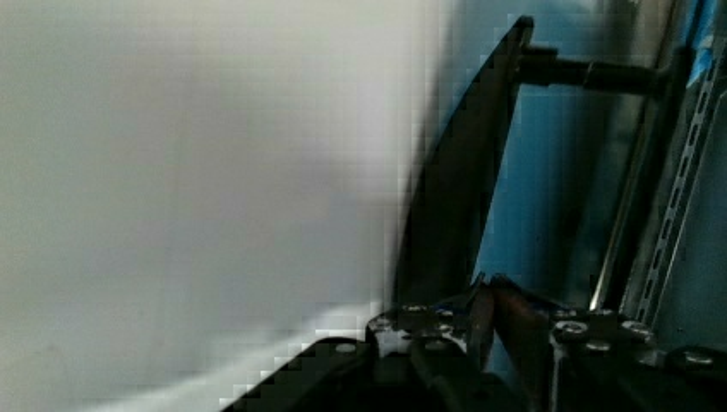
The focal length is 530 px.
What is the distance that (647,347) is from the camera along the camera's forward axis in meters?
0.111

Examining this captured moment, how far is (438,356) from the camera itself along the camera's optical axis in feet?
0.328

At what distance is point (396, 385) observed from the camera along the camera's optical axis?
10.4 cm

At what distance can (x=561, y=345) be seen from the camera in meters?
0.123

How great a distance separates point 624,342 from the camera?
114 mm

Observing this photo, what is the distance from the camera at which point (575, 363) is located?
0.117 m

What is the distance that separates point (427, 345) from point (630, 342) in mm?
44

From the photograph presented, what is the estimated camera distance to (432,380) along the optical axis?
85mm

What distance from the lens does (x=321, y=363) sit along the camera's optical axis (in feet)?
0.336

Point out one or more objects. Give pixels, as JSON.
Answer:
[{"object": "handle bar", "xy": [463, 198]}]

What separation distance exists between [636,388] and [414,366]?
39mm

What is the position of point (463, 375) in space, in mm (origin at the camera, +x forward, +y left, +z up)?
(87, -15, -29)

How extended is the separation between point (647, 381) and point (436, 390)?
3.8 centimetres

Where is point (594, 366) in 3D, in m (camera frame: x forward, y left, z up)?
(0.111, -0.047, -0.035)
